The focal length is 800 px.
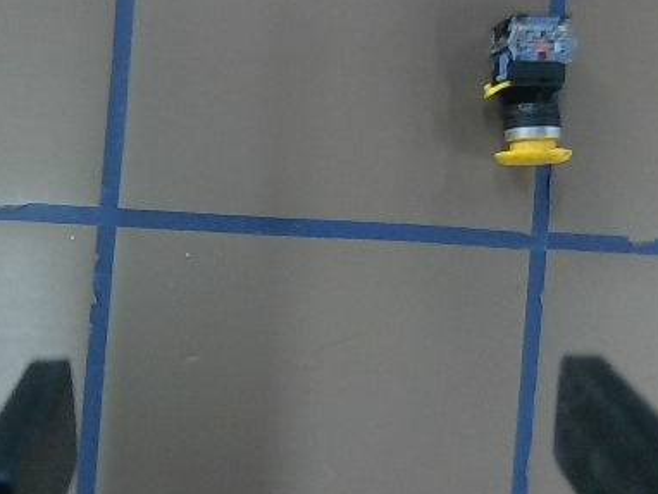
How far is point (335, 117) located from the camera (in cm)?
43.0

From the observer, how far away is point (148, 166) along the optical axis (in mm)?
410

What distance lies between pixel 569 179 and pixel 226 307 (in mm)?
204

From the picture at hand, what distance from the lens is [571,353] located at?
1.506 ft

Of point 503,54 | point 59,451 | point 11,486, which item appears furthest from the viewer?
point 503,54

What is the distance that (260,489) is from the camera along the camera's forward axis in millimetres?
432

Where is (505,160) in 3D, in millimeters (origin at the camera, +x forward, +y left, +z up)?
(433, -93, 46)

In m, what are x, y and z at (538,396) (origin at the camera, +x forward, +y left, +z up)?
(0.462, -0.114, -0.082)

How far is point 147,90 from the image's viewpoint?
0.41m

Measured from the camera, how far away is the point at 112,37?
403 mm

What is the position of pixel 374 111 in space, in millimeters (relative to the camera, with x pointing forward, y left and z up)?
(435, -25, 74)

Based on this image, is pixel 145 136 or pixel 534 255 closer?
pixel 145 136

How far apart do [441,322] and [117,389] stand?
17.7 centimetres

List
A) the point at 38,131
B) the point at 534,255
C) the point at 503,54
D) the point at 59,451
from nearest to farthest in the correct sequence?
the point at 59,451
the point at 38,131
the point at 503,54
the point at 534,255

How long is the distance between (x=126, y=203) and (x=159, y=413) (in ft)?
0.36

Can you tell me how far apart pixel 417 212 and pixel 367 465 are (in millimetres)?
139

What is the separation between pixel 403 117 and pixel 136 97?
0.14 metres

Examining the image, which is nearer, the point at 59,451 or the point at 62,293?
the point at 59,451

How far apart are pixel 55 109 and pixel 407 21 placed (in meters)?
0.20

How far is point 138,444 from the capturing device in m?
0.42

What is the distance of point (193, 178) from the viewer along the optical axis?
16.36 inches

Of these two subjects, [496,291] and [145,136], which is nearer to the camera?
[145,136]

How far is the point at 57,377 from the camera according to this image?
0.420 feet
